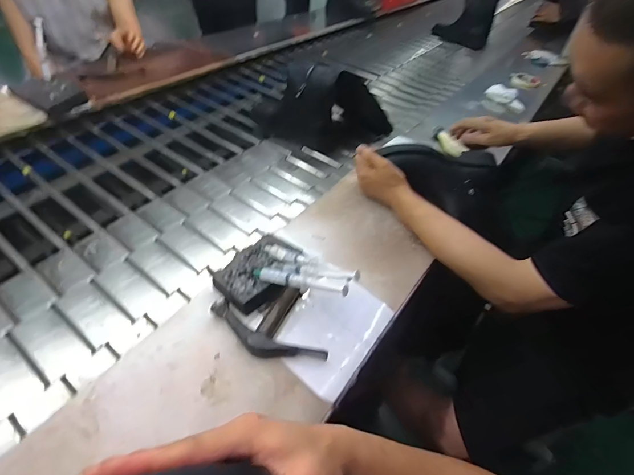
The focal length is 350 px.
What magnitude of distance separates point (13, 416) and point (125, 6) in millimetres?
1392

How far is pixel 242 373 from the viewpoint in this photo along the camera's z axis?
0.455 metres

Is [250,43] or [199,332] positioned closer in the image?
[199,332]

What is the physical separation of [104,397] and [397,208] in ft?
1.776

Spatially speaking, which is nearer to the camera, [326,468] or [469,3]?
[326,468]

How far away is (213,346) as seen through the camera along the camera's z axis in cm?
47.7

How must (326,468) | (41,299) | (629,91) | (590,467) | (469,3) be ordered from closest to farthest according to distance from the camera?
(326,468), (629,91), (41,299), (590,467), (469,3)

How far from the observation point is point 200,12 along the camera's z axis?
205.2 cm

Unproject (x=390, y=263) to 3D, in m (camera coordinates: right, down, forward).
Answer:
(0.128, 0.046, 0.616)

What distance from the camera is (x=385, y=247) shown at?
0.637 m

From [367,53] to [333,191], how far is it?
1.177 meters

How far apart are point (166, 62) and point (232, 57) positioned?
24.2 centimetres

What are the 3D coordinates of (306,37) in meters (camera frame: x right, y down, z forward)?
(-0.049, -0.932, 1.649)

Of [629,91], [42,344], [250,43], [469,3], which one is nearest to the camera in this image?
[629,91]

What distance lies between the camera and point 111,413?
0.410 metres

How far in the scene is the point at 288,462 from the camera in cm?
24.5

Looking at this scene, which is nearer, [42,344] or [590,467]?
[42,344]

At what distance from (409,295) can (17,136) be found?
0.998 meters

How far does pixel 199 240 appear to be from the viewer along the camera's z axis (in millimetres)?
692

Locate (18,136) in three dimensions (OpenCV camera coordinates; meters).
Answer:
(-0.738, -0.250, 0.874)

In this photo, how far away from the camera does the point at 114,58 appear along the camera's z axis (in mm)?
1101

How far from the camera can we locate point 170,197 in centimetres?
76.4

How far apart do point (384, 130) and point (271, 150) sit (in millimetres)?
323
